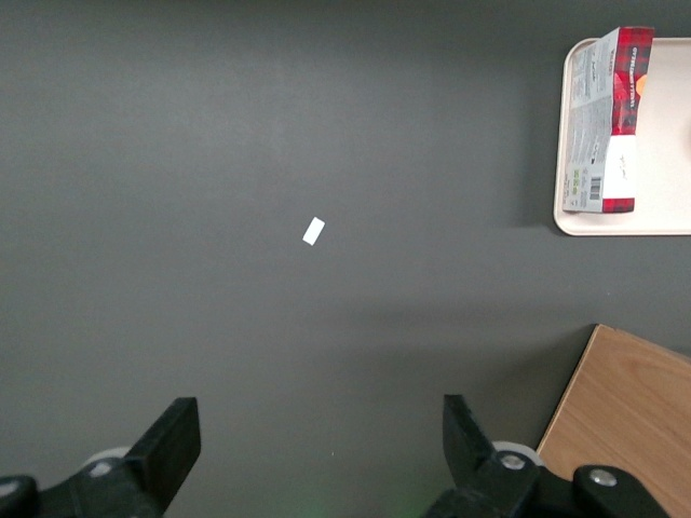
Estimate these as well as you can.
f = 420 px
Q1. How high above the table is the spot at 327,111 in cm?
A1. 0.0

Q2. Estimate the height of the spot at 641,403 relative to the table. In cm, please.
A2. 13.5

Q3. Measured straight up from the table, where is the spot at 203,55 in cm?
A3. 0.0

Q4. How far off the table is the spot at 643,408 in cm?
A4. 14.2

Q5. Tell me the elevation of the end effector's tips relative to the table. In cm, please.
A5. 45.2

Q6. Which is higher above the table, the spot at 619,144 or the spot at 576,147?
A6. spot at 619,144

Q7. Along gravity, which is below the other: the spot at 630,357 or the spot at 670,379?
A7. spot at 630,357

